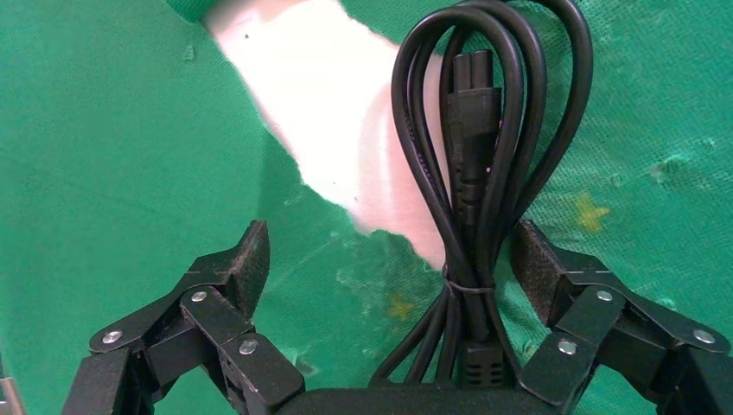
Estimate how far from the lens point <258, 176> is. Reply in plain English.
7.4 inches, roughly.

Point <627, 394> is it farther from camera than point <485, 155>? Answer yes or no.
yes

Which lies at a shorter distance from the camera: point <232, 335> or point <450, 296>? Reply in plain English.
Point <232, 335> is closest.

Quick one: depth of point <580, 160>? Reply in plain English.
I'd say 5.5 inches.

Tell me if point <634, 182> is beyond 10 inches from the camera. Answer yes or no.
no

